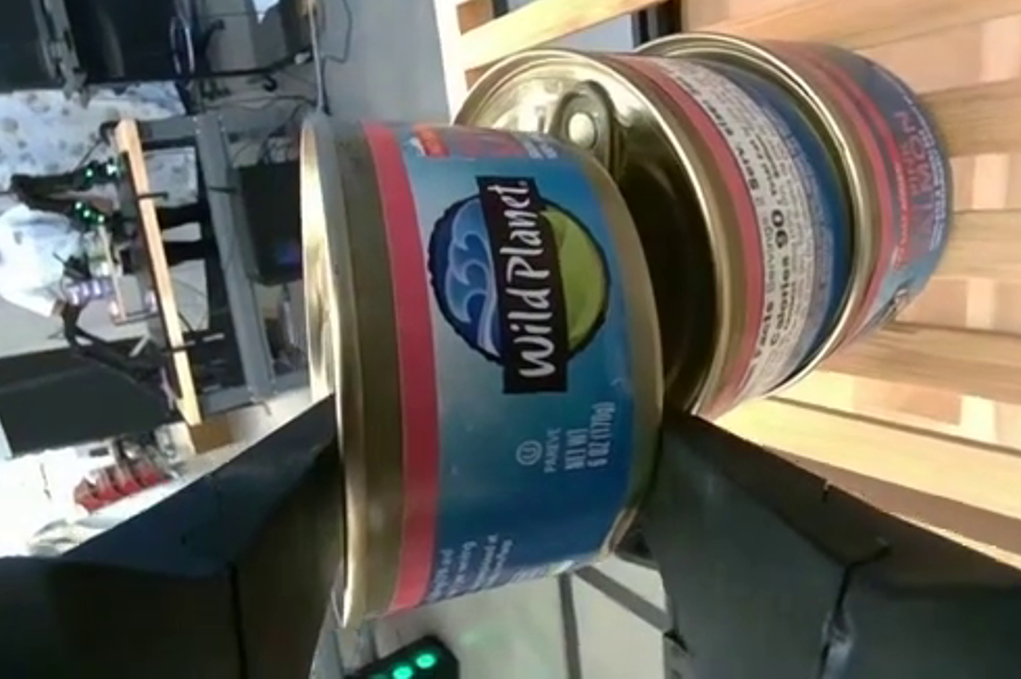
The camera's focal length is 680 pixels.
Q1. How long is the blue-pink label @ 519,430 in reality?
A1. 6 cm

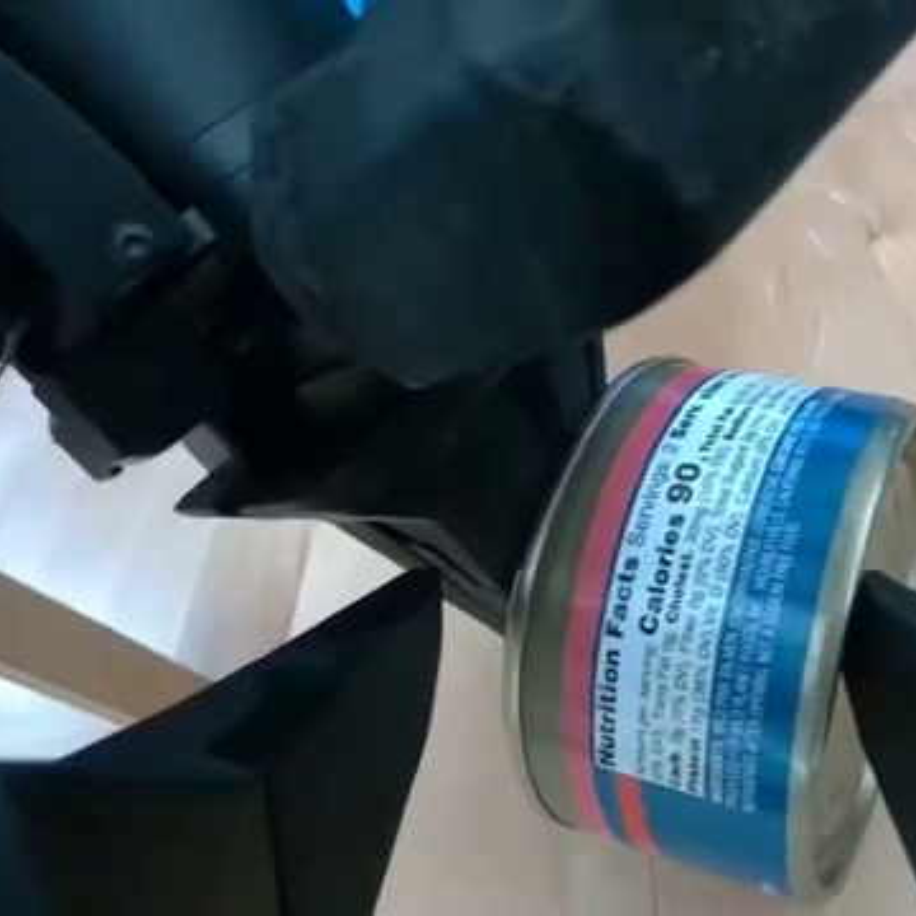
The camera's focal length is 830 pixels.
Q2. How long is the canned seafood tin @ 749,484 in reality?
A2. 6 cm

